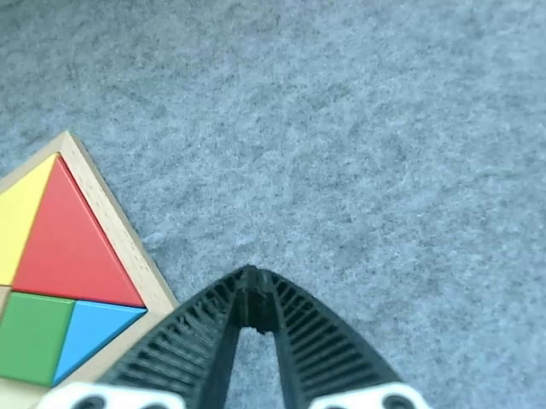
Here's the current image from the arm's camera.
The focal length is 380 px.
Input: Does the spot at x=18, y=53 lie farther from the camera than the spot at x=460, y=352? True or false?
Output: true
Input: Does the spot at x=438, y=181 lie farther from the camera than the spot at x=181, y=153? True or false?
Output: false
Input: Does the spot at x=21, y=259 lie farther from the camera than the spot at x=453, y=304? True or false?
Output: true
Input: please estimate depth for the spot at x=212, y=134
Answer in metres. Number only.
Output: 0.192
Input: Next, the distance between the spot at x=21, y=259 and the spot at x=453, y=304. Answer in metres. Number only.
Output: 0.189
